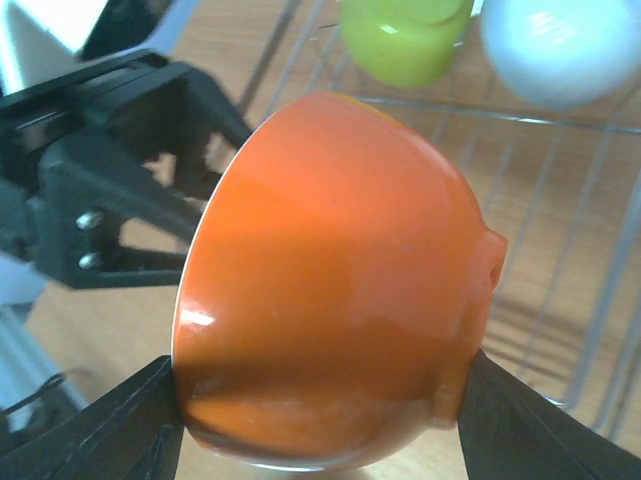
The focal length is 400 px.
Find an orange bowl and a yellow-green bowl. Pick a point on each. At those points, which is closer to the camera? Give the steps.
Orange bowl: pixel (331, 270), depth: about 7.9 cm
Yellow-green bowl: pixel (406, 40), depth: about 29.5 cm
Compare the depths: 7.9 < 29.5
Closer: orange bowl
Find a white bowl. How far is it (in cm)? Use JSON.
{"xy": [556, 49], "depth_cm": 23.6}
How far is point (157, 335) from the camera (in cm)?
45.7
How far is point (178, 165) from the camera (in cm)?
21.0
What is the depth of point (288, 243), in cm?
7.8
